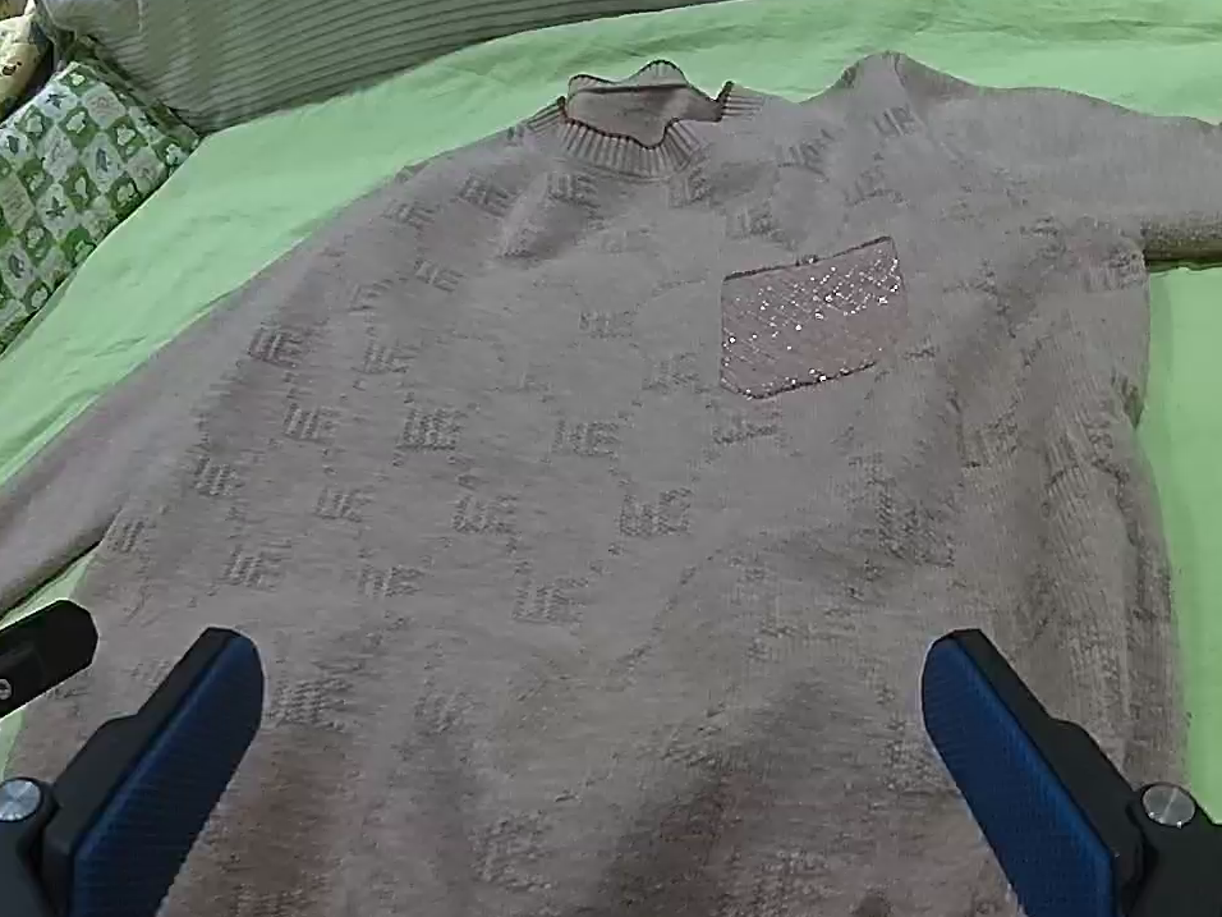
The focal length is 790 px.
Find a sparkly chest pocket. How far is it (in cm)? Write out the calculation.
Pixel: (811, 313)
Edge pixels: (721, 343), (905, 297)
Span in pixels = √((905 - 721)² + (343 - 297)²) = 190 px
Physical span ≈ 7.7 cm
Distance = focal length × physical span / span in pixels = 790 × 7.7 / 190 = 32.0 cm
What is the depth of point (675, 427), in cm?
28.9
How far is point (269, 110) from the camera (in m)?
0.630
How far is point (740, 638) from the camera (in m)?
0.186
